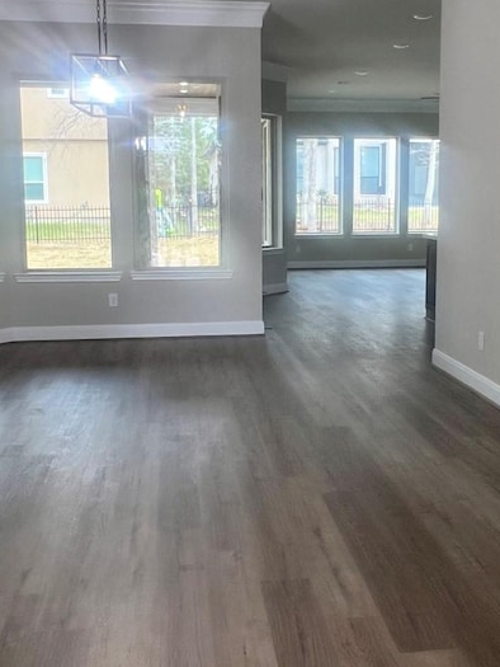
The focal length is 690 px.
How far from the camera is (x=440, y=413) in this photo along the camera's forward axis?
408 centimetres

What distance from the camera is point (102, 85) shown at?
4.25 metres

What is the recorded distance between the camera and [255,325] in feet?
21.2

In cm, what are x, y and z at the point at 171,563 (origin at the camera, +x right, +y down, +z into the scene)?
(-27, 80, 250)

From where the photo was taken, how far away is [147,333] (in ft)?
21.0

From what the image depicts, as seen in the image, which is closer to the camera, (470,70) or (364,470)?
(364,470)

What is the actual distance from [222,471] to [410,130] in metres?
10.1

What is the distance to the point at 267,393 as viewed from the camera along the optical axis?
15.0ft

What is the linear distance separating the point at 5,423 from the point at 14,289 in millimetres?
2447

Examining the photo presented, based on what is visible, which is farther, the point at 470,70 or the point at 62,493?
the point at 470,70

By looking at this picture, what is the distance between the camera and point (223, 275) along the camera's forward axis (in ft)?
20.8

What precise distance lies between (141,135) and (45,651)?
4968mm

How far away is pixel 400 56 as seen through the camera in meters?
7.91

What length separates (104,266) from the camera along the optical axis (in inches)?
249

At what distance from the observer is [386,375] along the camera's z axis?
4956mm

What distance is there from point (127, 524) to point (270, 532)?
57 cm

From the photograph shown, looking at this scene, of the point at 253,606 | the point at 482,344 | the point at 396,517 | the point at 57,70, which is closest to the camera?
the point at 253,606

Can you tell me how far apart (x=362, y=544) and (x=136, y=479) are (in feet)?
3.73

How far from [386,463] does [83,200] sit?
4012 millimetres

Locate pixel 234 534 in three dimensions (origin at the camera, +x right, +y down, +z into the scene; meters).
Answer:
(-0.06, 0.76, 2.70)

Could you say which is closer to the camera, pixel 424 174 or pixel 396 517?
pixel 396 517

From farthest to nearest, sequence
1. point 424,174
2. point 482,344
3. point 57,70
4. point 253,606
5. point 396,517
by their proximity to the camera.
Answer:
1. point 424,174
2. point 57,70
3. point 482,344
4. point 396,517
5. point 253,606

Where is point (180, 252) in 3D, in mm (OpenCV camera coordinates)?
(-634, -753, 6392)
